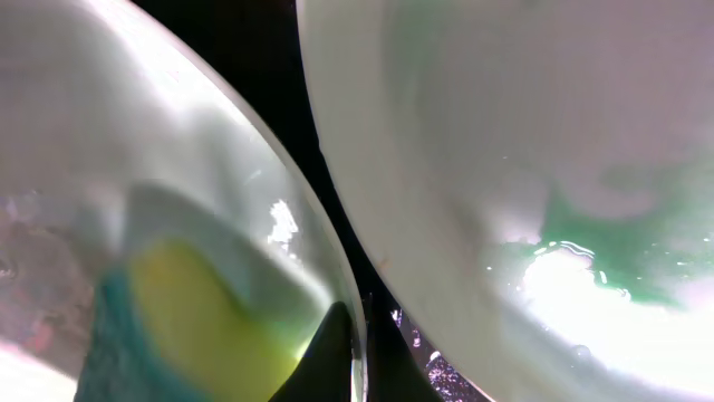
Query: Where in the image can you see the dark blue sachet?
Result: I can't tell, because I don't see any dark blue sachet.
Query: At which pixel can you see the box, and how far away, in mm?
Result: No box in view, so I can't say.
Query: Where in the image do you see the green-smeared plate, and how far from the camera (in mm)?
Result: 580,257, 85 mm
